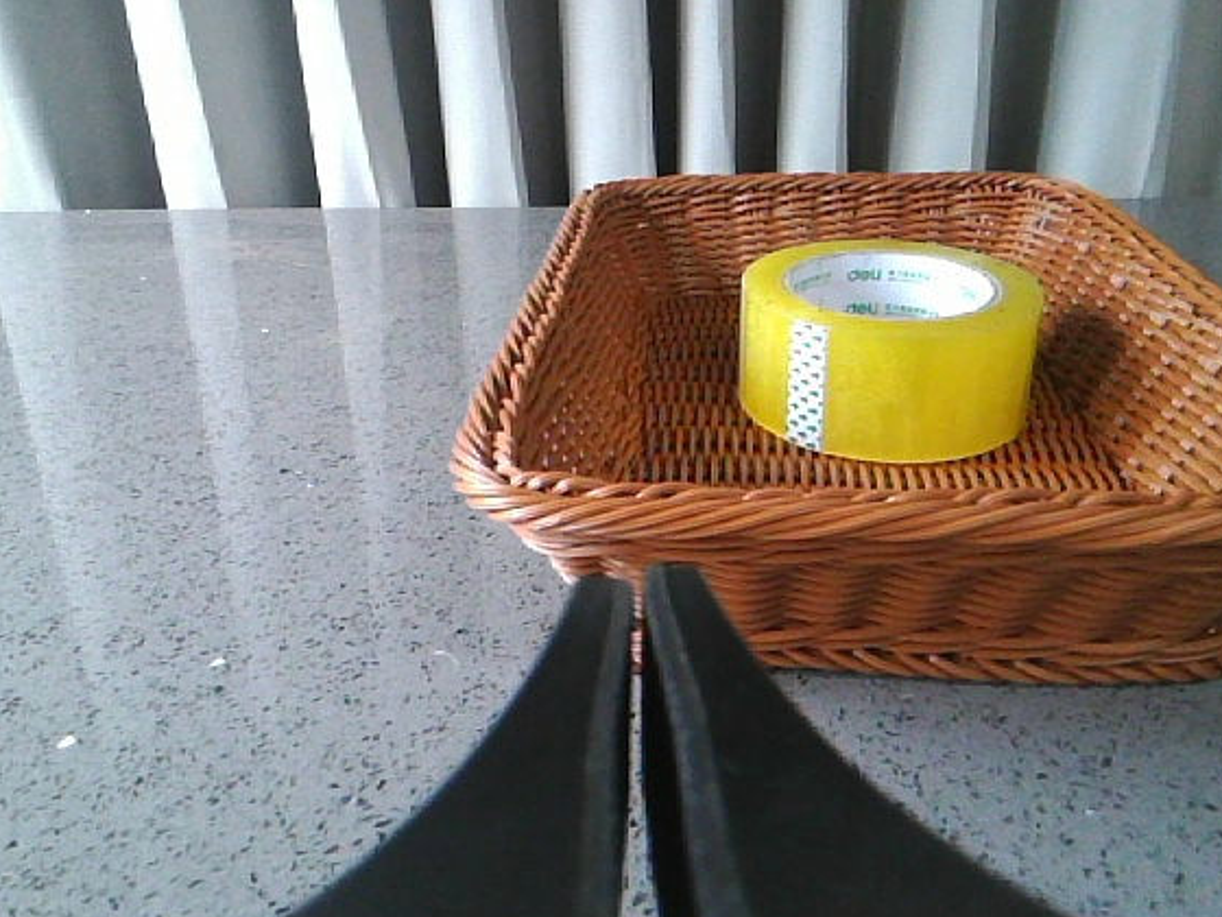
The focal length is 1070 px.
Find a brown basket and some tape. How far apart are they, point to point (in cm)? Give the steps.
Brown basket: at (1170, 503), depth ~ 24.6 cm
Tape: at (889, 350), depth ~ 36.5 cm
Offset in the image plane ~ 5.3 cm
Depth offset = 36.5 - 24.6 = 11.9 cm
Total distance = sqrt(offset in the image plane**2 + depth offset**2) = sqrt(5.3**2 + 11.9**2) = 13.0 cm
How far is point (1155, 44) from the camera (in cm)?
71.4
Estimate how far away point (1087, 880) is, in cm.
23.2
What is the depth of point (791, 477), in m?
0.380
